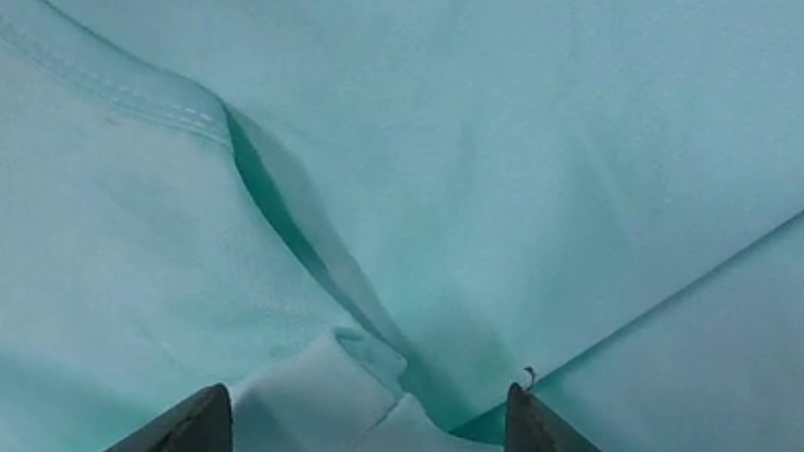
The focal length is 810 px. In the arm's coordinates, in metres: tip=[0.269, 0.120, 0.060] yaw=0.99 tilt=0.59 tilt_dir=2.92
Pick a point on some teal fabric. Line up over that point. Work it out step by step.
Teal fabric: at (350, 123)
Going straight down, the gripper lands at: (419, 319)
Error right in the image ≈ -0.016 m
Error up in the image ≈ 0.047 m
Image right, in the arm's axes = (cos(yaw), sin(yaw)) = (cos(0.99), sin(0.99)) = (0.549, 0.836)
Image up, in the arm's axes = (-sin(yaw), cos(yaw)) = (-0.836, 0.549)
Move = error right * image right + error up * image up = -0.016 * (0.549, 0.836) + 0.047 * (-0.836, 0.549) = (-0.048, 0.012) m
Goal = tip + move = (0.269, 0.120) + (-0.048, 0.012) = (0.221, 0.132) m
Length of the move = sqrt((-0.048)^2 + 0.012^2) = 0.049 m
Lined up before moving (within 0.02 m)? 0.049 >= 0.02, so no
